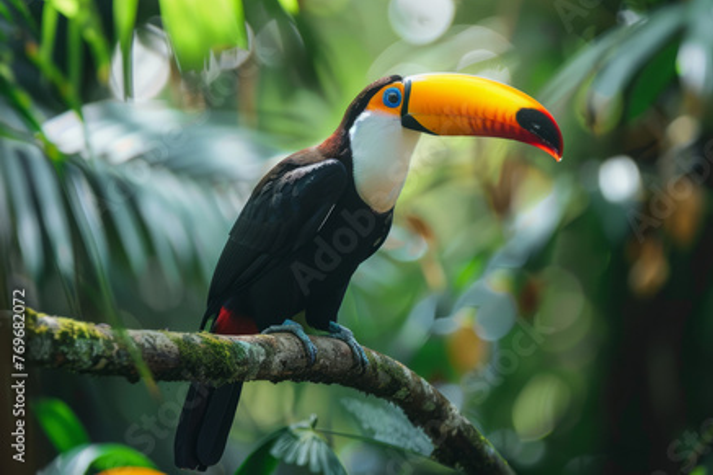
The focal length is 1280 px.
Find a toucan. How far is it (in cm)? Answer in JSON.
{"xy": [335, 221], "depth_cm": 133.9}
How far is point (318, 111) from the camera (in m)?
1.65
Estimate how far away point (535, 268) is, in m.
1.65
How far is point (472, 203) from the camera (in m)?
1.74
